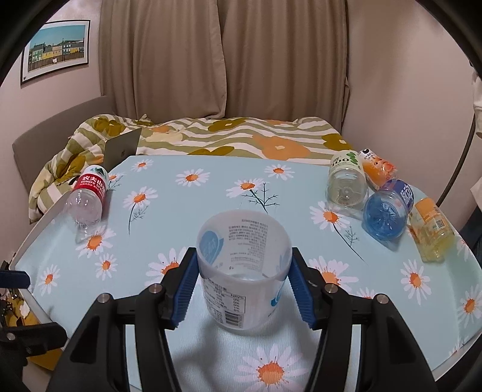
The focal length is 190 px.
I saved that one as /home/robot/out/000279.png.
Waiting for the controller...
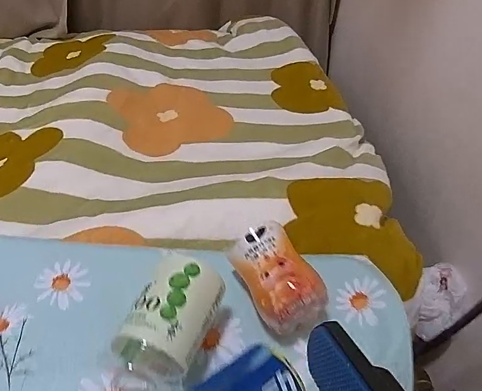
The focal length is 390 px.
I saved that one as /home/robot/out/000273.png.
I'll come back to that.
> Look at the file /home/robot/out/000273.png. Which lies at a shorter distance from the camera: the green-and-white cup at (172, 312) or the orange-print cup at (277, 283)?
the green-and-white cup
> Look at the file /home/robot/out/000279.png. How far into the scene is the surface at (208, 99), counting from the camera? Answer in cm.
approx. 129.8cm
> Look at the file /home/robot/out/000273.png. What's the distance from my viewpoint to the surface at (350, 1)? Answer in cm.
approx. 118.0cm
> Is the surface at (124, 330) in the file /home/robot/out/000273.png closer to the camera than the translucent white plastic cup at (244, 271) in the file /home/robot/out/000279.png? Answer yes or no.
no
